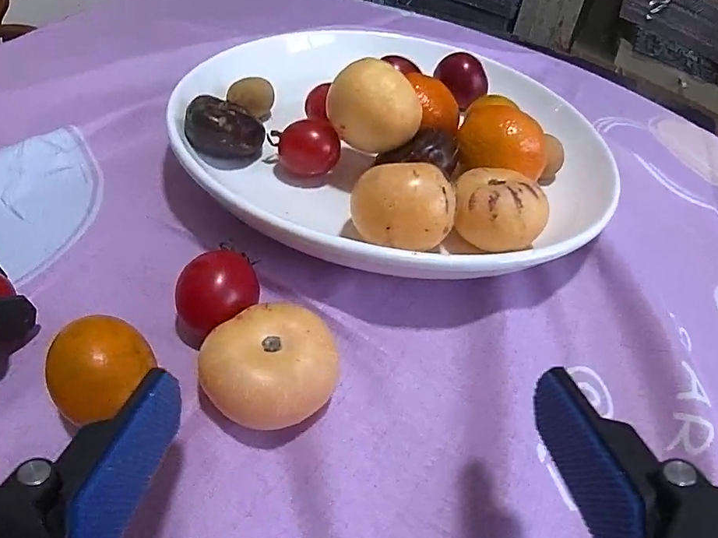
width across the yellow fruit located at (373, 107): 4.0 centimeters
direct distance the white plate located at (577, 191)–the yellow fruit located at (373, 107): 12.7 centimeters
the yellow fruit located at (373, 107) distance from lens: 20.7 centimeters
